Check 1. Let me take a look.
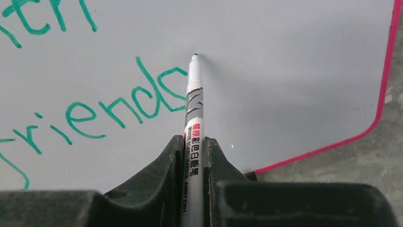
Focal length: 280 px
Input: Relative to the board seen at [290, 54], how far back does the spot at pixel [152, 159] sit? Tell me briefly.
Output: My estimate is 1.6 in.
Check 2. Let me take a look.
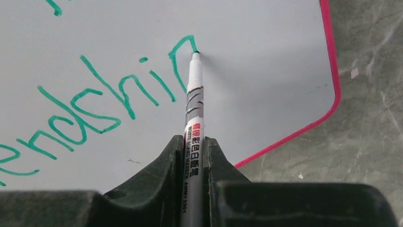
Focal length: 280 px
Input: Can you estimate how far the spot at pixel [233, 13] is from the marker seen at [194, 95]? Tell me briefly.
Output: ~2.1 in
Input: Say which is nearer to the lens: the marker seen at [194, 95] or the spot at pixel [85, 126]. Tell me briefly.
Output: The marker seen at [194, 95], by the look of it.
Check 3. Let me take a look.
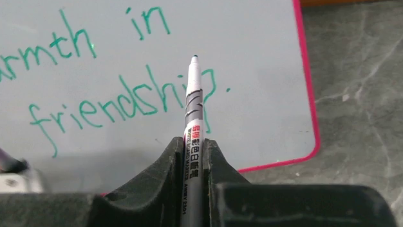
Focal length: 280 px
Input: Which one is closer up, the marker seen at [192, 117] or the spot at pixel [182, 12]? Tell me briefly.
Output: Should be the marker seen at [192, 117].
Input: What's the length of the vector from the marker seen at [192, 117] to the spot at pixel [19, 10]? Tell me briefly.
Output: Close to 9.5 in.
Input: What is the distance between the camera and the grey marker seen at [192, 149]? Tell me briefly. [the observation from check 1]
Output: Estimated at 5.1 in.
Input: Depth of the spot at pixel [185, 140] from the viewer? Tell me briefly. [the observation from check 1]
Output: I'd estimate 5.4 in.
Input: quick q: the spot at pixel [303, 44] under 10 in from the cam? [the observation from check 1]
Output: Yes
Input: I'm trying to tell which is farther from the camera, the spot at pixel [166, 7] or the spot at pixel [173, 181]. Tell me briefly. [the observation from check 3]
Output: the spot at pixel [166, 7]
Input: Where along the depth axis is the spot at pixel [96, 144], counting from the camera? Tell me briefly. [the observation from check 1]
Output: It's 9.0 in away.
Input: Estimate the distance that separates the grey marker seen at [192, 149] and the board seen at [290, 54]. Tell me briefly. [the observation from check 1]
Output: It's about 4.7 in.
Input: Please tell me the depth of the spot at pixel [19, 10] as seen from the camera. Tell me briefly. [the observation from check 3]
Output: It's roughly 10.8 in from the lens.
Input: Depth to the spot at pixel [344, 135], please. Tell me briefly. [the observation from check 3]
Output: 13.8 in or so.
